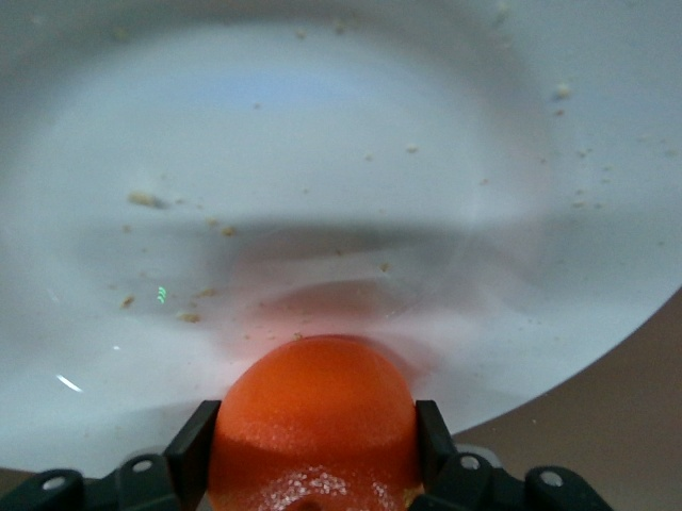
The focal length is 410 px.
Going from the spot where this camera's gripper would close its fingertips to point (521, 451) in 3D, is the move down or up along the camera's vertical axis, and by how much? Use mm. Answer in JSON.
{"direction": "down", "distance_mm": 31}

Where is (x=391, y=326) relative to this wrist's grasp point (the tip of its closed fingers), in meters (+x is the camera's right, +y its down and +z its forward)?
(0.029, -0.035, 0.002)

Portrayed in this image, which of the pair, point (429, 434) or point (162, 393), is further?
point (162, 393)

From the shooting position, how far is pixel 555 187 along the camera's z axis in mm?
149

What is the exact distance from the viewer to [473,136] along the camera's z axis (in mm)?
144

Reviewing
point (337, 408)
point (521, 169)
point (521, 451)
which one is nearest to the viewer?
point (337, 408)

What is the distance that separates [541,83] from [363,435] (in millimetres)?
124

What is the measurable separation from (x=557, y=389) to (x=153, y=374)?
17.8 centimetres

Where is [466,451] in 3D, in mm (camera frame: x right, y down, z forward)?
(35, 55, 117)

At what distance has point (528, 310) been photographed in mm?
169

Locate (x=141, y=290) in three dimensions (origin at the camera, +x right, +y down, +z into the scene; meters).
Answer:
(-0.075, 0.011, 0.152)

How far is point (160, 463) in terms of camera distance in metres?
0.110

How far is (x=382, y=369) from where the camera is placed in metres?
0.141

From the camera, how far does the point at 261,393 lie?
0.423 feet

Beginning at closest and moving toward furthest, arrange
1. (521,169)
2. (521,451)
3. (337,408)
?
(337,408) < (521,169) < (521,451)

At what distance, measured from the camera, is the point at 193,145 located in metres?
0.139

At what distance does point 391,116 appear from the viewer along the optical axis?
0.142m

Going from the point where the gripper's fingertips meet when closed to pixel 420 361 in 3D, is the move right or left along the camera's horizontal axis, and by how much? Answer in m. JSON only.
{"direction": "right", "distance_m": 0.042}

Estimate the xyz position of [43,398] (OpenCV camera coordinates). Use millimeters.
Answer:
(-115, 53, 156)

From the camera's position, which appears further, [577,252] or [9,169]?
[577,252]

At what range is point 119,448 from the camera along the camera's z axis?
16.3 cm

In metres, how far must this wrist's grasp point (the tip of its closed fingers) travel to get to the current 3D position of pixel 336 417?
0.048

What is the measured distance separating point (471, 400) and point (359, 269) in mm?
77

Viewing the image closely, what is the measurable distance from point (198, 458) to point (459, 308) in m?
0.109

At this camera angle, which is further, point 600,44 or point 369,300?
point 369,300

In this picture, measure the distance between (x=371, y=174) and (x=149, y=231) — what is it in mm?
81
